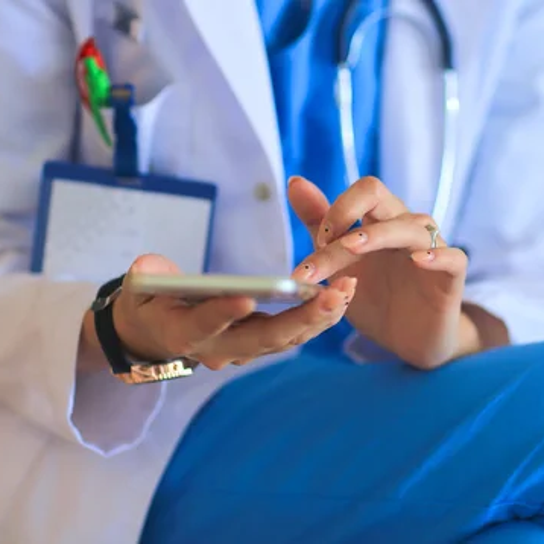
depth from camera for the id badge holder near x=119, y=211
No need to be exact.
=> 1.22 m or so.
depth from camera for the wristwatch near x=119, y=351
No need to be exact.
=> 1.08 m or so.
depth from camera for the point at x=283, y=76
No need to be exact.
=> 1.28 m or so.
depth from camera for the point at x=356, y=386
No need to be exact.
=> 1.17 m or so.
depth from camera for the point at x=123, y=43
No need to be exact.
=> 1.24 m or so.
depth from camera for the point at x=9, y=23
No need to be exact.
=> 1.21 m or so.
